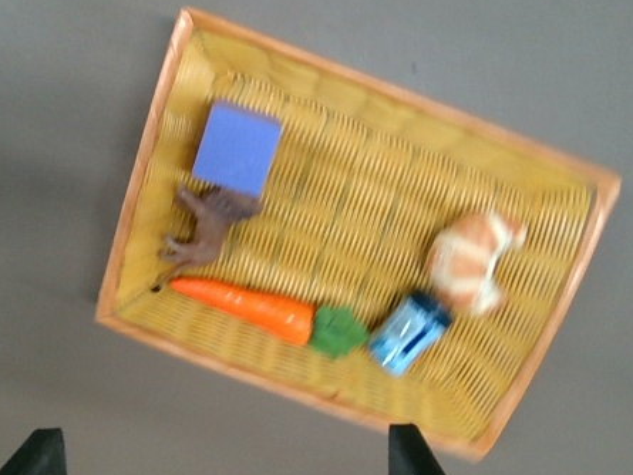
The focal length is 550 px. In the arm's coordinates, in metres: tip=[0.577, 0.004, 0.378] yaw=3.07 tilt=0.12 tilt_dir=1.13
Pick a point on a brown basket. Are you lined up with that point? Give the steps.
Brown basket: at (380, 164)
Spot straight below the gripper: (266, 208)
Offset right in the image: about 0.107 m
Offset up in the image: about 0.041 m
Image right, in the arm's axes = (cos(yaw), sin(yaw)) = (cos(3.07), sin(3.07)) = (-0.997, 0.072)
Image up, in the arm's axes = (-sin(yaw), cos(yaw)) = (-0.072, -0.997)
Move = offset right * image right + offset up * image up = 0.107 * (-0.997, 0.072) + 0.041 * (-0.072, -0.997) = (-0.110, -0.033) m
New position = tip + move = (0.577, 0.004) + (-0.110, -0.033) = (0.467, -0.029) m
Length of the move = sqrt((-0.110)^2 + (-0.033)^2) = 0.115 m
Lined up (within 0.02 m)? 0.115 >= 0.02, so no
